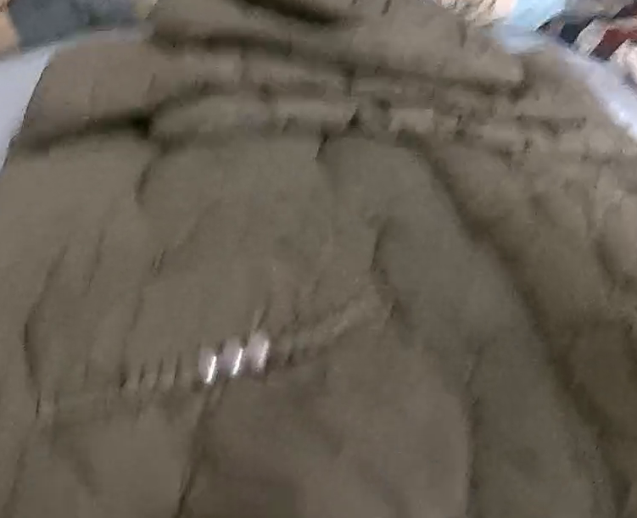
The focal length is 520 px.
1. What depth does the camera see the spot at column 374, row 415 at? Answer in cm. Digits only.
16.9
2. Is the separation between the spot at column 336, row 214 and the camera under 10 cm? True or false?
False
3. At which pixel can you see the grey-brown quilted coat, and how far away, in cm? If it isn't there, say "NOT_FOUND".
column 271, row 297, 20.3 cm
